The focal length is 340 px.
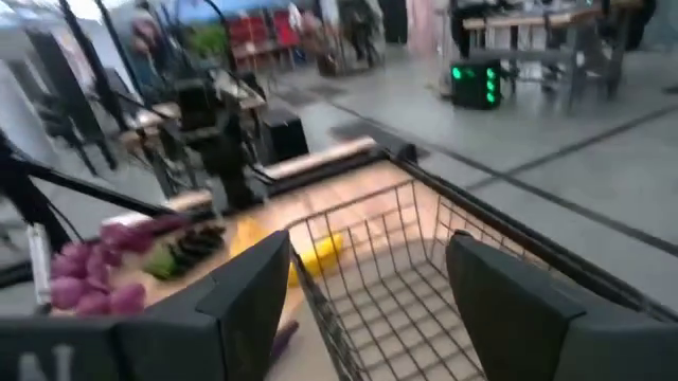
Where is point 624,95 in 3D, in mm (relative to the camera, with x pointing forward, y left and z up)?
(3330, -2805, 936)

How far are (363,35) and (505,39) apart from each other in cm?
268.0

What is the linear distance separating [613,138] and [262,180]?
2.979m

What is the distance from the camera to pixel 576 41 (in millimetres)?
3166

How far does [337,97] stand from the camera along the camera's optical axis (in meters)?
5.148

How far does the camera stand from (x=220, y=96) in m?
0.590

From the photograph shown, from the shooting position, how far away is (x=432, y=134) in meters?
3.444

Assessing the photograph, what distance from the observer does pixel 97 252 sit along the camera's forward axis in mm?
638

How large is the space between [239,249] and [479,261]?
0.498 m

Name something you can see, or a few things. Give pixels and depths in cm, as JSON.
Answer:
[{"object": "basket", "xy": [391, 286], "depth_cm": 47.2}]

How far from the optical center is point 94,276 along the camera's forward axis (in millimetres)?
568

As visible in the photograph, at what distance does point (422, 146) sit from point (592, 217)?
156.3 cm

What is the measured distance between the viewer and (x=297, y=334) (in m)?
0.428

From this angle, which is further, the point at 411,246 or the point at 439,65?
the point at 439,65

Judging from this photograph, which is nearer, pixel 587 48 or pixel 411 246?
pixel 411 246

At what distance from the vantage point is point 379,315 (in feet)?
1.406

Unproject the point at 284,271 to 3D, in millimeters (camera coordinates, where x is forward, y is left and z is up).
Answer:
(96, 15, -22)

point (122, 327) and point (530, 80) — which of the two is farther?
point (530, 80)
